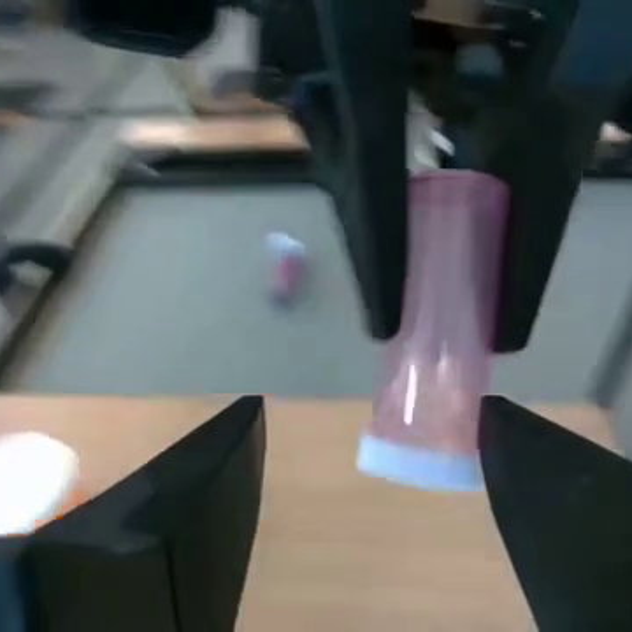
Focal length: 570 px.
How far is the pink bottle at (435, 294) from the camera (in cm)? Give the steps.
Physical size ≈ 6.2 cm
Opposite edges: (418, 488), (446, 171)
Apparent size = √((446 - 418)² + (488 - 171)²) = 318 px
Depth = focal length · physical size / apparent size = 570 · 6.2 / 318 = 11.1 cm
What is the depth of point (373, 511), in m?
0.282
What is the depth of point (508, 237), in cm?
11.5
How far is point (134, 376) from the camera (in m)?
0.419
